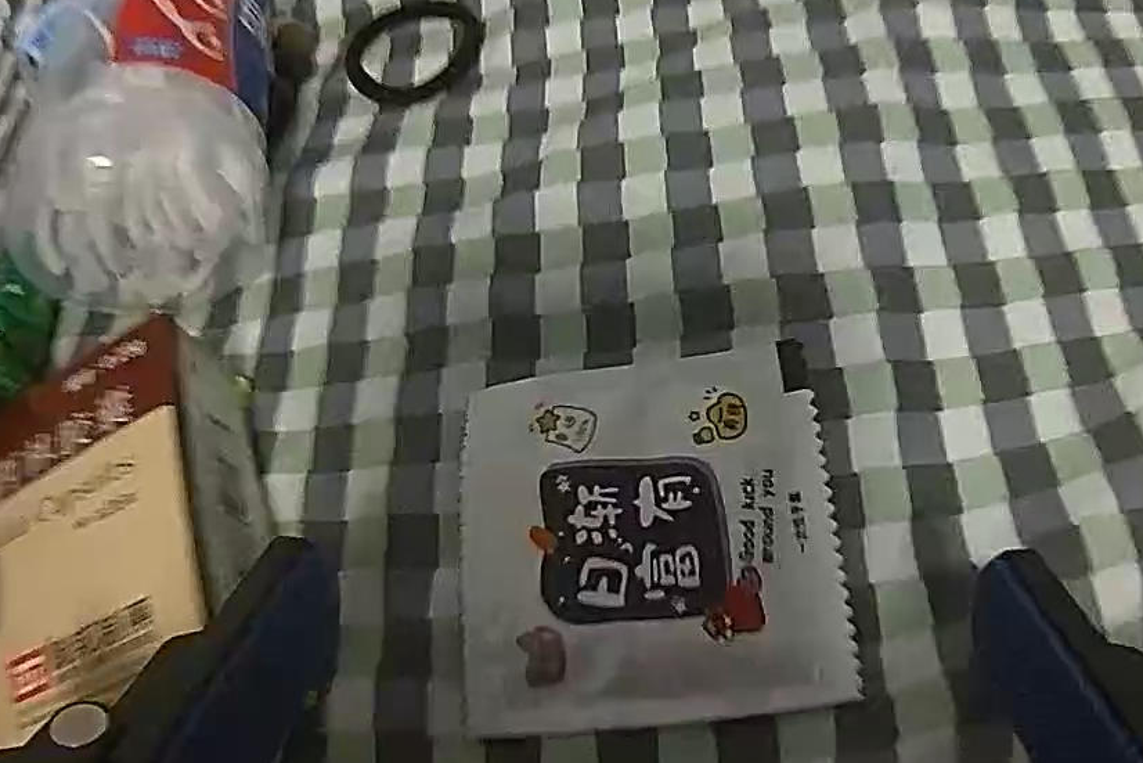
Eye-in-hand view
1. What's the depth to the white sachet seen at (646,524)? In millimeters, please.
about 142 mm
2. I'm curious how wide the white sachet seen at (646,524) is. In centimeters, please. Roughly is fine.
about 6 cm
